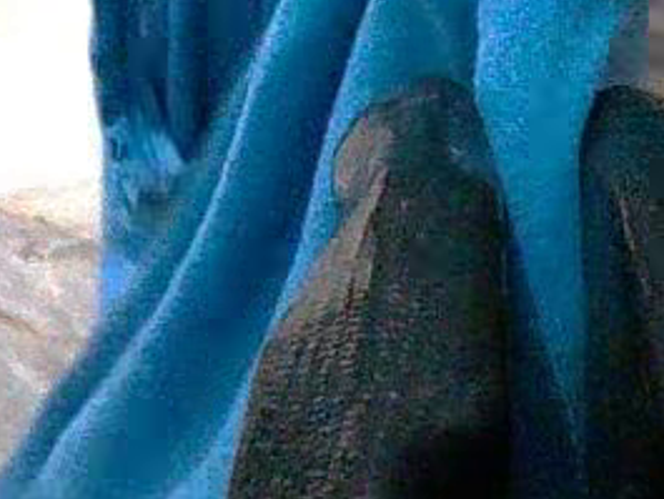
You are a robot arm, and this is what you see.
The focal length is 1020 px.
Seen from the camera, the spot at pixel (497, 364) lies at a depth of 2.5 in.
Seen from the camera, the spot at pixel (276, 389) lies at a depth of 2.6 in.
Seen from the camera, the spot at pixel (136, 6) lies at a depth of 12.6 in.
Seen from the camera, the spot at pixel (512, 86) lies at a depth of 3.3 in.
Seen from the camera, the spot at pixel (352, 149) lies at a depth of 3.3 in.
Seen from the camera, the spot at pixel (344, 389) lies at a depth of 2.5 in.
